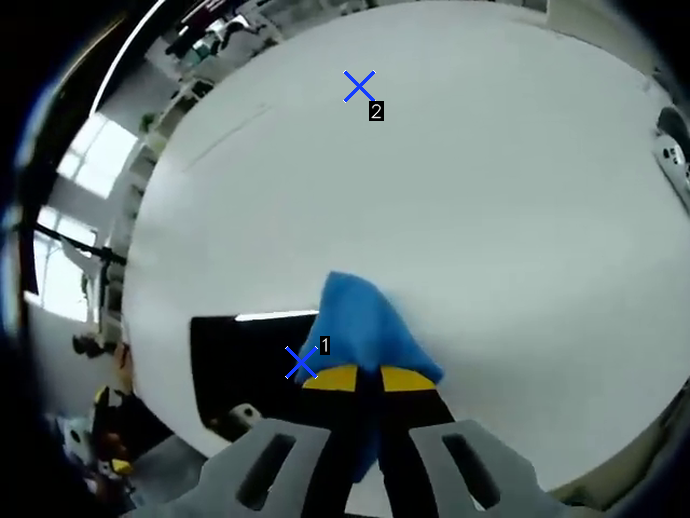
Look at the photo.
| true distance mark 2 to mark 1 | 33 cm. |
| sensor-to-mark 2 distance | 25 cm. |
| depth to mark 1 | 13 cm. |
